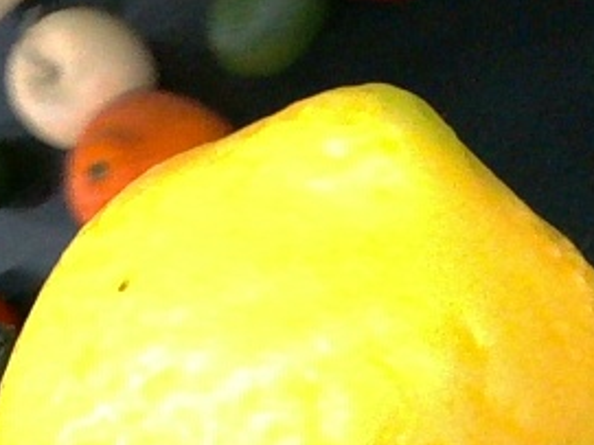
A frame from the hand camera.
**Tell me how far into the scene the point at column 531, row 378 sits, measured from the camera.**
roughly 6.8 cm

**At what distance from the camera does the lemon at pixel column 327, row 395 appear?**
roughly 6.5 cm

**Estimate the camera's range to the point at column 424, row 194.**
roughly 7.3 cm

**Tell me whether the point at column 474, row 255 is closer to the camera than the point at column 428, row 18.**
yes

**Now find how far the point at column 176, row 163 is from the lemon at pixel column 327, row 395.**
roughly 3.0 cm

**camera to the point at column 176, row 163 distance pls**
roughly 8.4 cm

